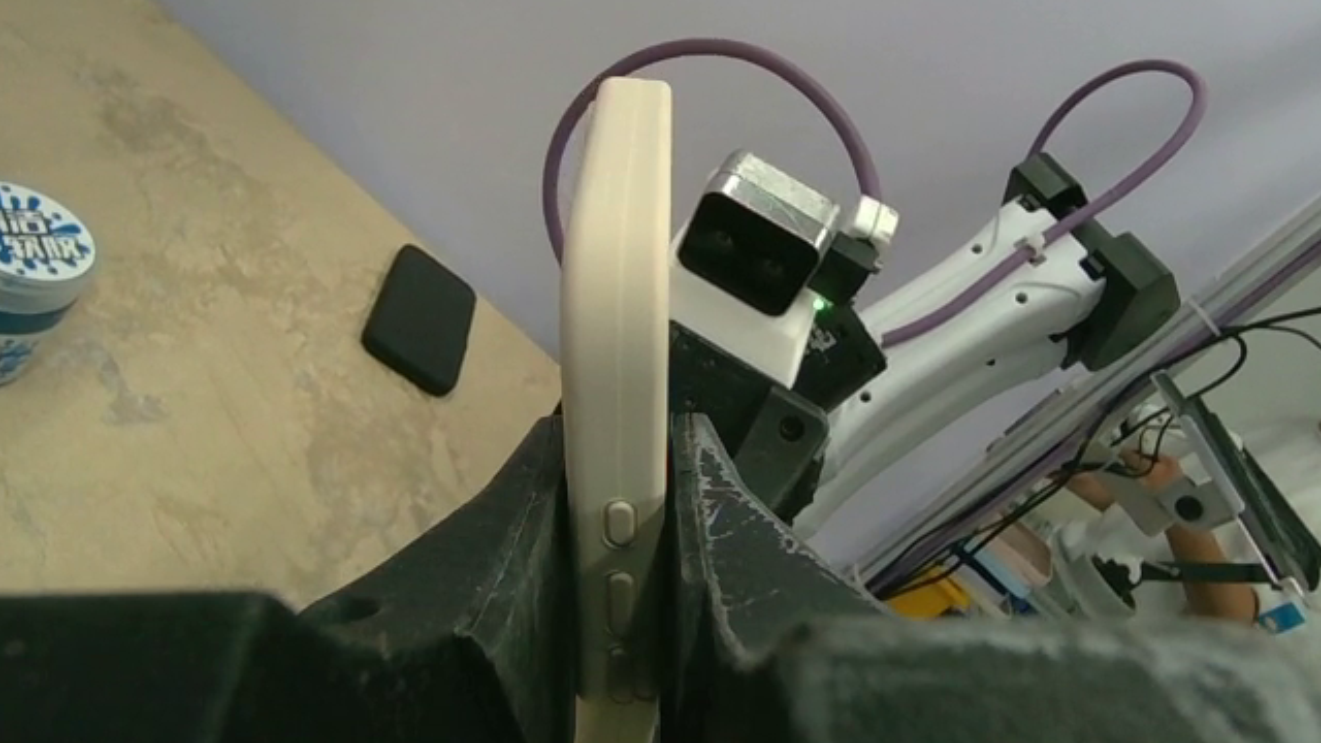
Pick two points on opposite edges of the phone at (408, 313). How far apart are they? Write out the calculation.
Real span ≈ 7.7 cm
Edge pixels: (377, 297), (467, 343)
Apparent span = sqrt((467 - 377)^2 + (343 - 297)^2) = 101 px
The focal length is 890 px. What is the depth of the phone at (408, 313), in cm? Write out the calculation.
Distance from the camera = focal length * real span / apparent span = 890 * 7.7 / 101 = 67.9 cm
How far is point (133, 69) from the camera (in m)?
0.635
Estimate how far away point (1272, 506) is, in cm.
70.2
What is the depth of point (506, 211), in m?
0.790
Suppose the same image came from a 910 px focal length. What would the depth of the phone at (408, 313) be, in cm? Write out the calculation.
Distance from the camera = focal length * real span / apparent span = 910 * 7.7 / 101 = 69.4 cm
